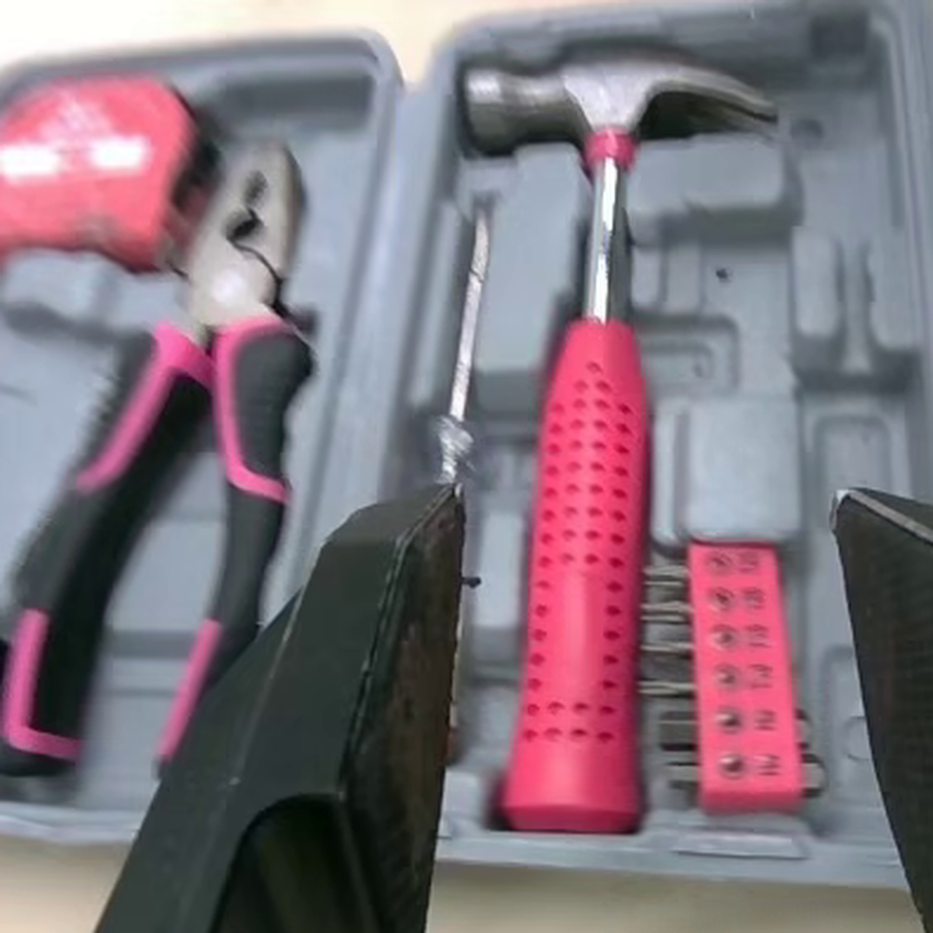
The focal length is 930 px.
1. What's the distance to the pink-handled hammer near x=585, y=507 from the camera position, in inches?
6.8 in
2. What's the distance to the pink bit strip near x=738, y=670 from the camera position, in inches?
6.2 in
